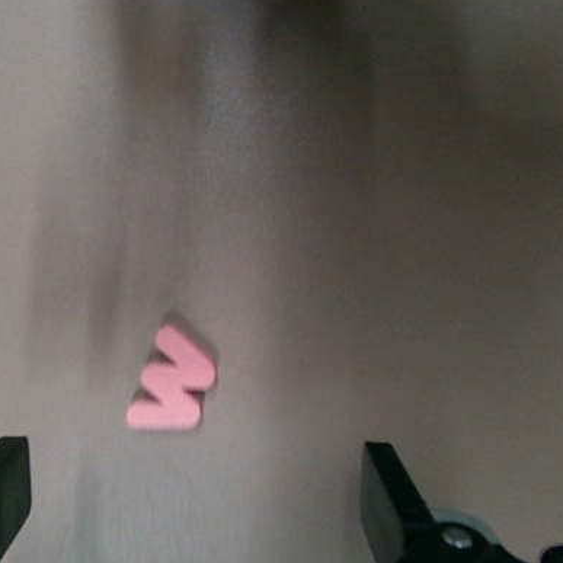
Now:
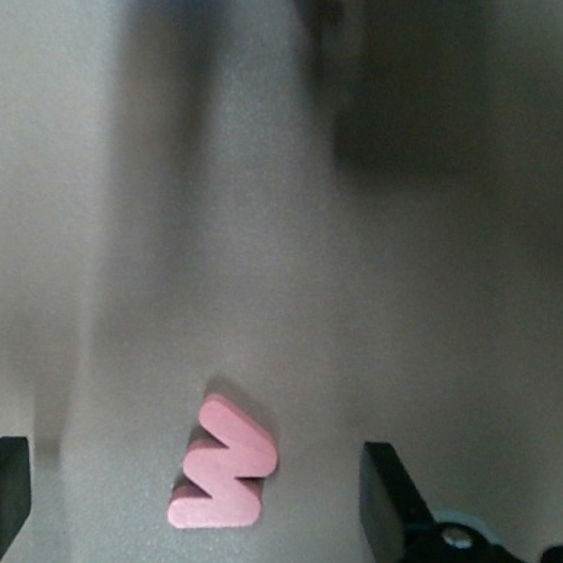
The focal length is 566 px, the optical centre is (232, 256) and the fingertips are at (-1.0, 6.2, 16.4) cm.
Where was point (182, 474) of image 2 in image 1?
[139, 385]
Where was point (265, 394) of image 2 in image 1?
[209, 326]
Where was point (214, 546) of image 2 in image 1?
[163, 444]
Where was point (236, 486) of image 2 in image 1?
[182, 397]
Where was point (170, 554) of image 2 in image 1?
[127, 450]
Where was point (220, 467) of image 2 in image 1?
[170, 381]
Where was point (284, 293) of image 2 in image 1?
[228, 247]
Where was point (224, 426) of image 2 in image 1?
[175, 349]
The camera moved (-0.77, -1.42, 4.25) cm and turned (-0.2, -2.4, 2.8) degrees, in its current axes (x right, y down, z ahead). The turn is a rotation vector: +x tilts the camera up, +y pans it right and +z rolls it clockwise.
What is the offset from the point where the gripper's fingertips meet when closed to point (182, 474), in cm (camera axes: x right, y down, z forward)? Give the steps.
Same point in image 1: (139, 385)
Lens distortion: small
With the camera's turn undone = (139, 385) rotated by (0.2, 2.4, -2.8) degrees = (170, 386)
Parallax in y = 386 - 474 = -88 px
Pixels from centre = 386 - 256 = 130 px
Depth = (focal length * move down - pixels from centre * move ahead) / parallax = (566 * (-1.42) - 130 * 4.25) / (-88) = (-803.72 - 552.5) / (-88) = -1356.22 / (-88) = 15.4 cm
Right of the camera = (x - centre x) * depth / focal length = (182 - 232) * 15.4 / 566 = -1.4 cm
Down from the camera = (y - centre y) * depth / focal length = (474 - 256) * 15.4 / 566 = 5.9 cm
From the fingertips = (right, down, depth) - fingertips = (-1.4, 5.9, 15.4) - (-1.0, 6.2, 16.4) = (-0.4, -0.3, -1.0) cm
Would closing now pinch that exact spot? yes
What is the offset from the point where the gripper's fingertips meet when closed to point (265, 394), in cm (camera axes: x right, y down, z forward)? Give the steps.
Same point in image 1: (209, 326)
Lens distortion: small
With the camera's turn undone = (209, 326) rotated by (0.2, 2.4, -2.8) degrees = (236, 324)
Parallax in y = 324 - 394 = -70 px
Pixels from centre = 324 - 256 = 68 px
Depth = (focal length * move down - pixels from centre * move ahead) / parallax = (566 * (-1.42) - 68 * 4.25) / (-70) = (-803.72 - 289) / (-70) = -1092.72 / (-70) = 15.6 cm
Right of the camera = (x - centre x) * depth / focal length = (265 - 232) * 15.6 / 566 = 0.9 cm
Down from the camera = (y - centre y) * depth / focal length = (394 - 256) * 15.6 / 566 = 3.8 cm
From the fingertips = (right, down, depth) - fingertips = (0.9, 3.8, 15.6) - (-1.0, 6.2, 16.4) = (1.9, -2.4, -0.8) cm
Would closing now pinch that exact spot? no
